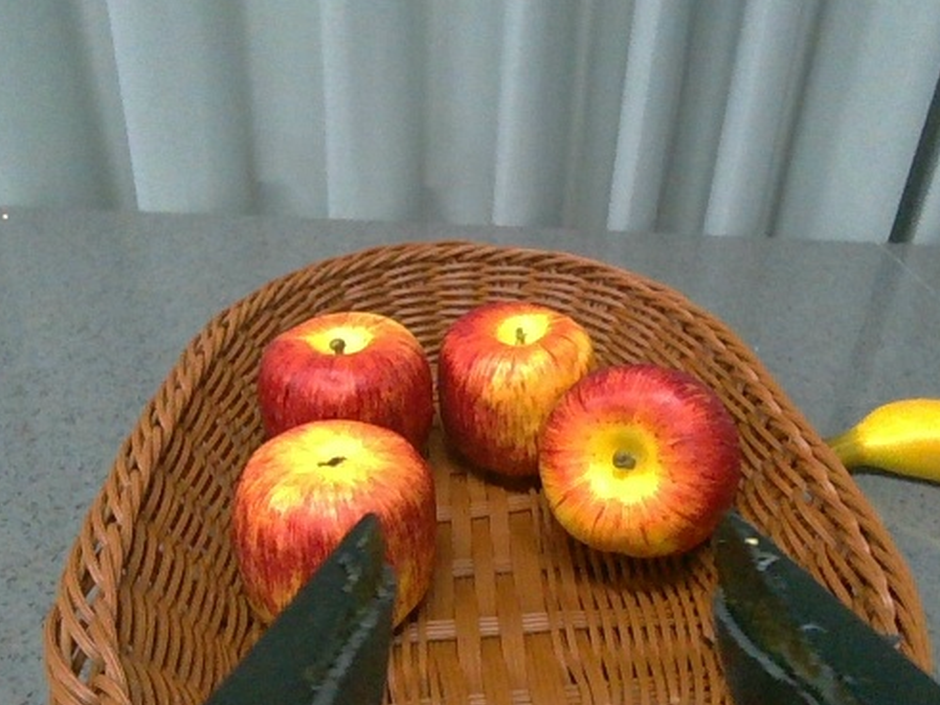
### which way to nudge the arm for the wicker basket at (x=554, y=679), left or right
right

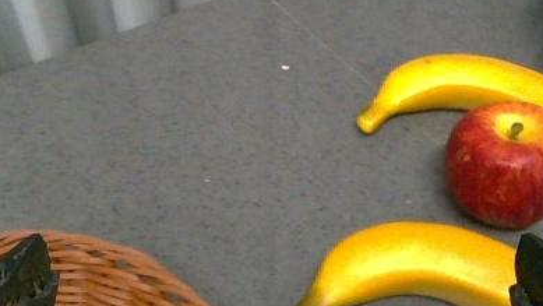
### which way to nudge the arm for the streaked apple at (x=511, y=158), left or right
right

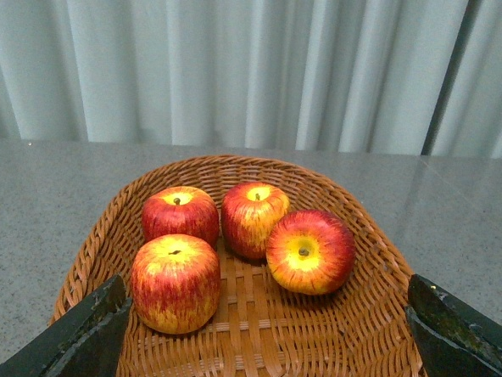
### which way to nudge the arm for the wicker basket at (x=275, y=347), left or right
right

